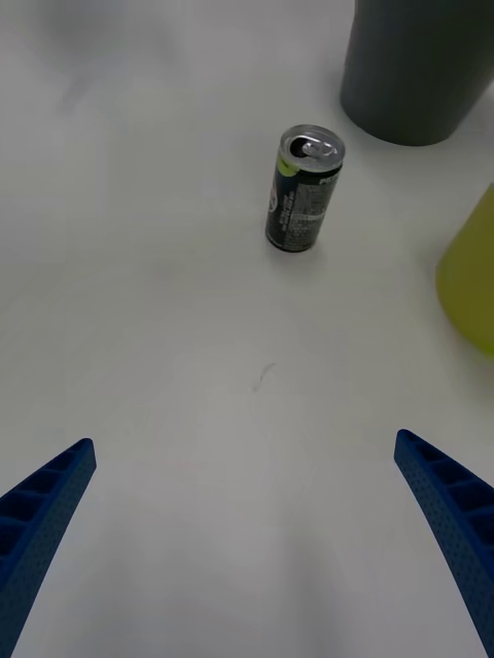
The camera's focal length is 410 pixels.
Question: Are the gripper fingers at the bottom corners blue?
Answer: Yes, they're blue.

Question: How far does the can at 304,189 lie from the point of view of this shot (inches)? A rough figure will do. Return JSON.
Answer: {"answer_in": 12}

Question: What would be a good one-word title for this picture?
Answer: Tabletop

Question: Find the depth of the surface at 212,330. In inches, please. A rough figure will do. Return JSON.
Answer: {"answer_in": 13}

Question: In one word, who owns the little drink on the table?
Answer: Unknown

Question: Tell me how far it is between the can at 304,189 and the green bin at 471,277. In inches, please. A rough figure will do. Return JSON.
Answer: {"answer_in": 6}

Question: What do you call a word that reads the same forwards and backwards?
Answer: A word that reads the same in both directions is called a palindrome.

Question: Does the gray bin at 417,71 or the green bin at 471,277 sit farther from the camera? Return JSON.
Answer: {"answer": "gray bin"}

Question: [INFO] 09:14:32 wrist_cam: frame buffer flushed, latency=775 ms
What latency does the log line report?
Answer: 775 ms

